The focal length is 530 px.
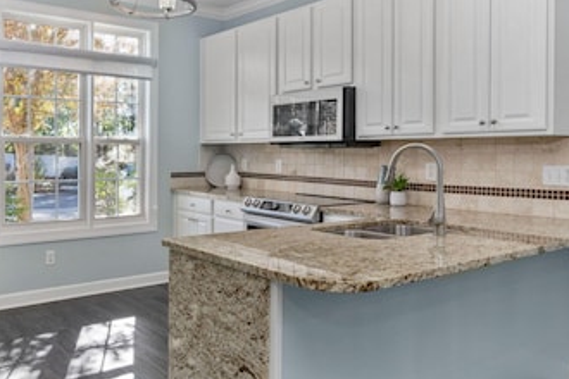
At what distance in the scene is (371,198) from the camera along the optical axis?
4.21 m

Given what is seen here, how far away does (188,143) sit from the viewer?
16.8 ft

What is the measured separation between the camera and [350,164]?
4362 millimetres

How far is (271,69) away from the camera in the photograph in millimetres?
4407

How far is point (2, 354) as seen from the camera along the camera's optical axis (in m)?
3.04

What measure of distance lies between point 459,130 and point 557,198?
621mm

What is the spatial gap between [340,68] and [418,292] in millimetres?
2225

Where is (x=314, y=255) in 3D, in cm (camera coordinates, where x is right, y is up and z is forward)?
(9, -22, 180)

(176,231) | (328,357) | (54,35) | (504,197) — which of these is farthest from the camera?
(176,231)

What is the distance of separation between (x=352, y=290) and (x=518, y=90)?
6.79 feet

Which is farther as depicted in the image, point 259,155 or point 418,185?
point 259,155

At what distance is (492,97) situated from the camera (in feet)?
10.3

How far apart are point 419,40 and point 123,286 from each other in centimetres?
314

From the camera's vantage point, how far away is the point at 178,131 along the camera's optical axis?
5005mm

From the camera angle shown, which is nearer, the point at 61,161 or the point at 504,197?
the point at 504,197

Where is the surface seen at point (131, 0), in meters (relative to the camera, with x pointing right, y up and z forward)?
(-1.40, 1.73, 4.64)

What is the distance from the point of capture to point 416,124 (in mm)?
3499

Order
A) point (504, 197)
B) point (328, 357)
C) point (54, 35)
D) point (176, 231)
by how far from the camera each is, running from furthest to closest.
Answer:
point (176, 231)
point (54, 35)
point (504, 197)
point (328, 357)

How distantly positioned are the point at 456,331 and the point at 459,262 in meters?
0.61

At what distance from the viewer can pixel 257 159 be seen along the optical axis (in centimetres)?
519

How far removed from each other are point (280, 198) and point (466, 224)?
1.68m

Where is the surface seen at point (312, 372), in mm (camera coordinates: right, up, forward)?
(76, -574, 1722)

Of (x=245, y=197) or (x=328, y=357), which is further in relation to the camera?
(x=245, y=197)
